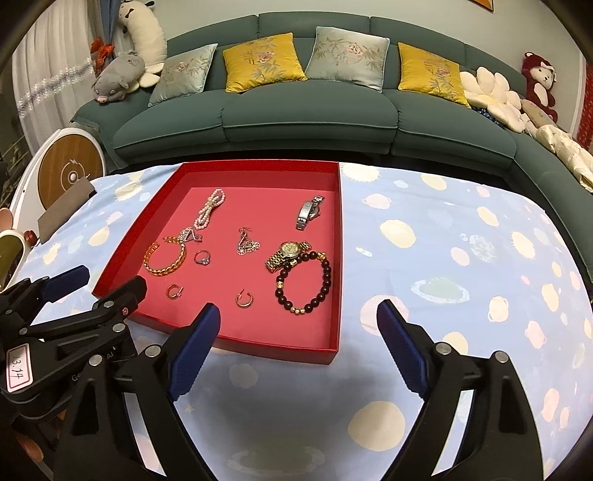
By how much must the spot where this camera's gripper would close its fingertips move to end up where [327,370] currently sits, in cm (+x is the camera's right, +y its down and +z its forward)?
(2.4, 7.2, 3.7)

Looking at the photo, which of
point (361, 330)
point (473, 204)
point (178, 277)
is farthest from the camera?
point (473, 204)

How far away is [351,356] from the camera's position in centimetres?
17.4

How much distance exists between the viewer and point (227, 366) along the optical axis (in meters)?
0.170

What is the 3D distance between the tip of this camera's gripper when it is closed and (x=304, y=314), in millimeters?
80

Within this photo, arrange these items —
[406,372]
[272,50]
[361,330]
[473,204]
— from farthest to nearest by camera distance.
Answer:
1. [272,50]
2. [473,204]
3. [361,330]
4. [406,372]

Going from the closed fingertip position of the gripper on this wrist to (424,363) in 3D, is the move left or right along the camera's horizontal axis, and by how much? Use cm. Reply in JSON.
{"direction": "right", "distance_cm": 4.1}

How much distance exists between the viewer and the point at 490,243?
24.6 cm

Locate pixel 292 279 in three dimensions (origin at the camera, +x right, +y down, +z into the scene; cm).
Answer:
(-0.4, 4.0, 22.8)

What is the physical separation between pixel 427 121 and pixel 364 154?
35.6 cm

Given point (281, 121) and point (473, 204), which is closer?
point (473, 204)

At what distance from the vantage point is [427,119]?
70.8 centimetres

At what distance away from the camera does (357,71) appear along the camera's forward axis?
2.929 feet

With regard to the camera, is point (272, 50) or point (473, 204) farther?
point (272, 50)

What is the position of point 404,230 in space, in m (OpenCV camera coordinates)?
(0.137, -0.012, 0.269)

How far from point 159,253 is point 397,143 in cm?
91.4

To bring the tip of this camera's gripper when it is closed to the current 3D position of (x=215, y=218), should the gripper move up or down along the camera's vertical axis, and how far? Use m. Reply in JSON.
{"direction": "up", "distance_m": 0.065}

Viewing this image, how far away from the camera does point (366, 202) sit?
30.7cm

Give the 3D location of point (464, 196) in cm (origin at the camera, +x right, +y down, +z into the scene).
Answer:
(29.5, -7.7, 31.7)

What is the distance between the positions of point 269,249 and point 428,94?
120.7 cm

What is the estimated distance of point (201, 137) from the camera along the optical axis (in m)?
0.848

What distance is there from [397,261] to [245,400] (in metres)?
0.209

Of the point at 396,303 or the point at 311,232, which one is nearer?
the point at 396,303

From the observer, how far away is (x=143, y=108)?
1.005m

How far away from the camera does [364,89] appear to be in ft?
2.796

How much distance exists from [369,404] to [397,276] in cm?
13.5

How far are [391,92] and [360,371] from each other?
3.811ft
